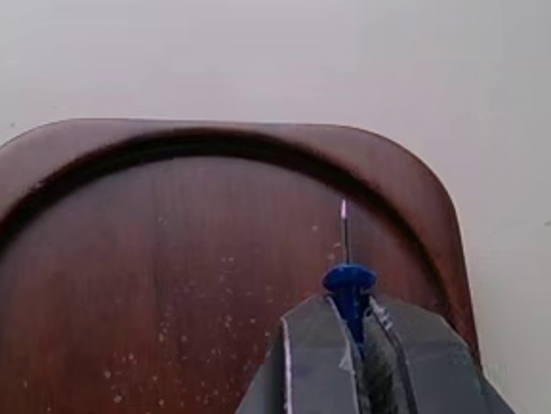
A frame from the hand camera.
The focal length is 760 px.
So is the tray located at column 81, row 311 further from the camera than 3 in, would you say? Answer in JSON.
Answer: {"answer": true}
Quick check: how far is the blue pushpin located at column 347, row 277 from the spot at column 265, row 393? I need it in inches. Answer in JSON.
Answer: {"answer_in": 1.2}
Which one is deeper in the image, the blue pushpin located at column 347, row 277 or the spot at column 195, row 332? Answer in JSON.
Answer: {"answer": "spot at column 195, row 332"}
